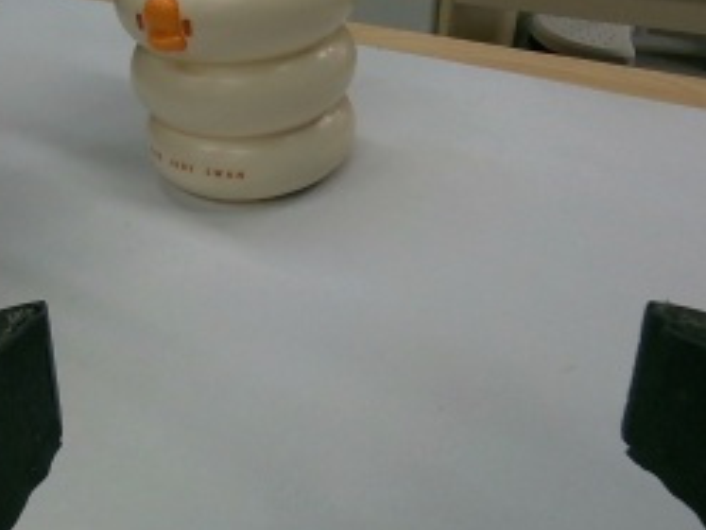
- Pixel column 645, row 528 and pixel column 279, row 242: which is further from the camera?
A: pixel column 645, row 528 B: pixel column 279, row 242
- B
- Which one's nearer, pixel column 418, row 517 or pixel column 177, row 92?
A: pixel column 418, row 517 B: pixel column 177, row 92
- A
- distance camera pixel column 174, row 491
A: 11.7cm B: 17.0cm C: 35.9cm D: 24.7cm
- B
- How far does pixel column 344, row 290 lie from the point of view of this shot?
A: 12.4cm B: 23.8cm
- B
